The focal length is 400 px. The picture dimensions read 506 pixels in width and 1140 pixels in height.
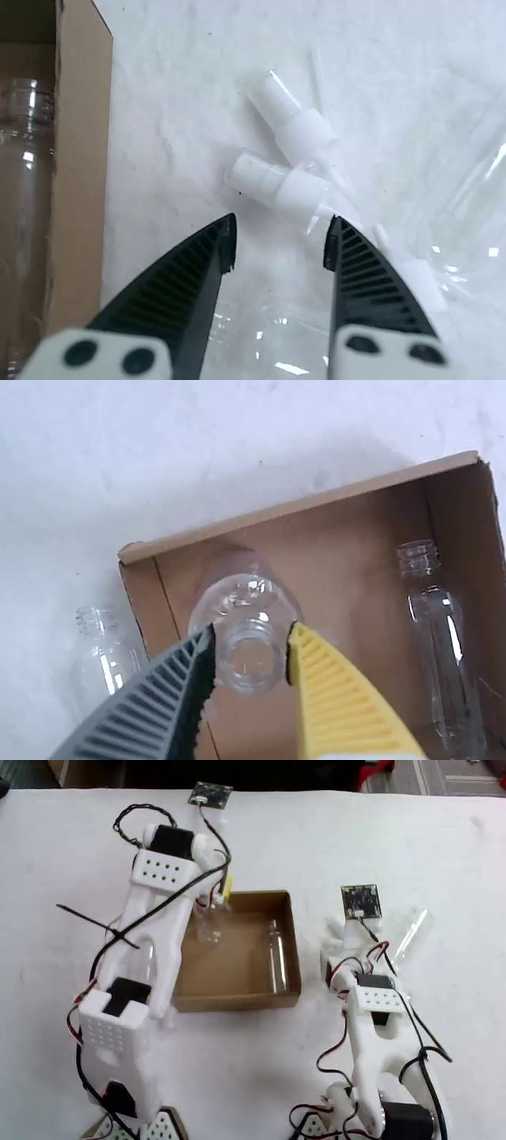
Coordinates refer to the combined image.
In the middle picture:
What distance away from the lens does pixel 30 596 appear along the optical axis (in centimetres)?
20.8

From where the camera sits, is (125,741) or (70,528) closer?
(125,741)

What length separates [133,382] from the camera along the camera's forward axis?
196mm

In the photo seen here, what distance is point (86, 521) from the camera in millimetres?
204

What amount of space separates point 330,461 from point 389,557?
0.06m

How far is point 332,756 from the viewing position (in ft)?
0.27

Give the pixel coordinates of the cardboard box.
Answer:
(315, 507)

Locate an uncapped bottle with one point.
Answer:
(246, 594)

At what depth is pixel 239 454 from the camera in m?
0.20

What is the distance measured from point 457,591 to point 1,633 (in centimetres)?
23.8

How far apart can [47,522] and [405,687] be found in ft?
0.69

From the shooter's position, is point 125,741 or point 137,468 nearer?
point 125,741

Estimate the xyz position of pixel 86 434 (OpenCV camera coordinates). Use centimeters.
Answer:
(-8.2, -6.7, 19.8)

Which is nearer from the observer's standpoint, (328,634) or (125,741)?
(125,741)

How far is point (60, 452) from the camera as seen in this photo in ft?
0.65

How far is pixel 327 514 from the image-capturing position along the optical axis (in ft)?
0.69

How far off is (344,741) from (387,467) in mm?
160

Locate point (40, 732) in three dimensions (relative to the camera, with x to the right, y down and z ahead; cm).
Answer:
(-11.8, 9.0, 22.0)

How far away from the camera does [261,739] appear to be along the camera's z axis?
0.23 meters
